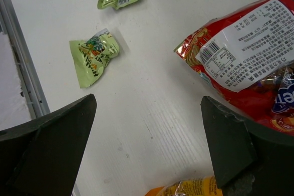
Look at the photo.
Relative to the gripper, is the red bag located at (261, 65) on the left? No.
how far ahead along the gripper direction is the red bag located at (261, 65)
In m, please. 0.040 m.
